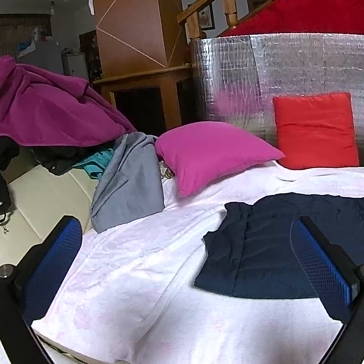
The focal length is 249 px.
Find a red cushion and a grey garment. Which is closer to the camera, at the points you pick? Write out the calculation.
Red cushion: pixel (316, 130), depth ≈ 102.0 cm
Grey garment: pixel (131, 181), depth ≈ 87.7 cm
Comparison: 87.7 < 102.0
Closer to the camera: grey garment
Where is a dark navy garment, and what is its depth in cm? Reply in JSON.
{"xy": [267, 245], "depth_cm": 50.3}
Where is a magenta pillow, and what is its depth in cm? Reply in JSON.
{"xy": [208, 152], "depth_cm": 83.7}
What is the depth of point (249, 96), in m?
1.231
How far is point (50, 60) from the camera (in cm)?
378.1
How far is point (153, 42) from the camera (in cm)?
108.1
